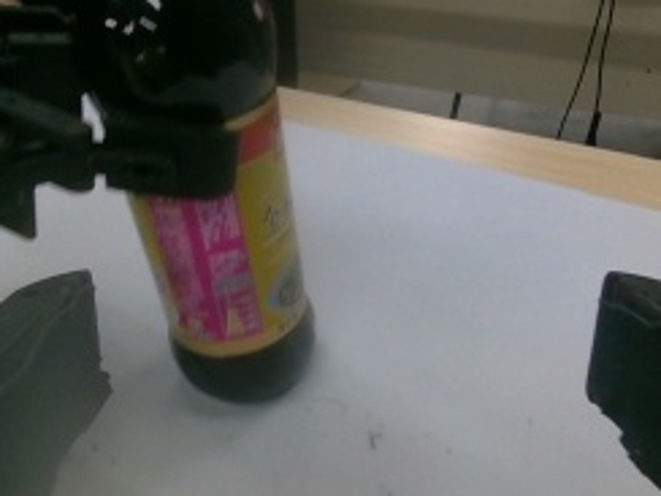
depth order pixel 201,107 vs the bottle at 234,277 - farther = the bottle at 234,277
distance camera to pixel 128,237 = 14.6 inches
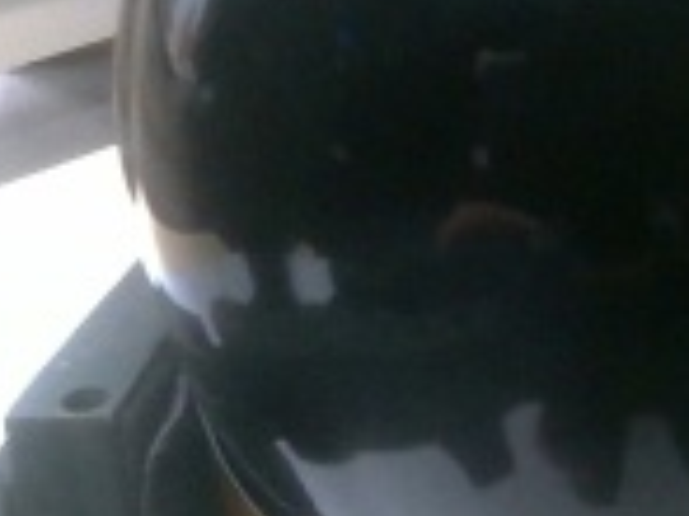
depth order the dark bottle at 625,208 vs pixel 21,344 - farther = pixel 21,344
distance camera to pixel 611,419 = 2.1 inches
